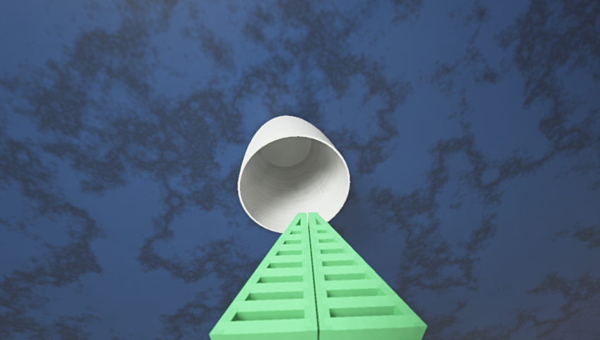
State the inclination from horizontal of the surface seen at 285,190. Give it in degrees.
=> 83
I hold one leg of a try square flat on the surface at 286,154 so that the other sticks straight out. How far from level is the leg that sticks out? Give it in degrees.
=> 90
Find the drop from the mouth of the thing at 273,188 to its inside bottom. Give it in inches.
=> 4
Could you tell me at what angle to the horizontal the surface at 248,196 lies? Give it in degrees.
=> 89
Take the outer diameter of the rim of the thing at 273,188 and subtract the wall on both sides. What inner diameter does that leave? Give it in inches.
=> 3
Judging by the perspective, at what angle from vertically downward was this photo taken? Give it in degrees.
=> 26
